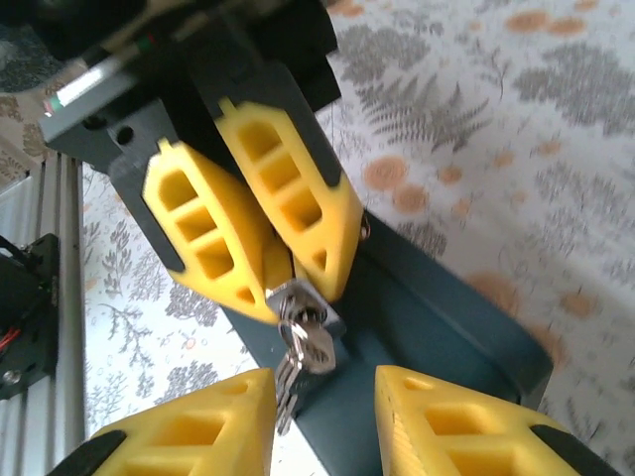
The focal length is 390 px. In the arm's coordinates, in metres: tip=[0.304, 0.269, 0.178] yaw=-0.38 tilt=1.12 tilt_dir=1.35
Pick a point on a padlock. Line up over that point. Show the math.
Padlock: at (303, 296)
Going straight down, the gripper lands at: (359, 417)
Gap right in the image ≈ -0.008 m
Gap up in the image ≈ 0.028 m
Image right, in the arm's axes = (cos(yaw), sin(yaw)) = (cos(-0.38), sin(-0.38)) = (0.929, -0.371)
Image up, in the arm's axes = (-sin(yaw), cos(yaw)) = (0.371, 0.929)
Move = gap right × image right + gap up × image up = -0.008 × (0.929, -0.371) + 0.028 × (0.371, 0.929) = (0.003, 0.029) m
Target = tip + move = (0.304, 0.269) + (0.003, 0.029) = (0.307, 0.298) m
Length of the move = √(0.003² + 0.029²) = 0.029 m
Lined up before the move (within 0.02 m)? 0.029 ≥ 0.02, so no
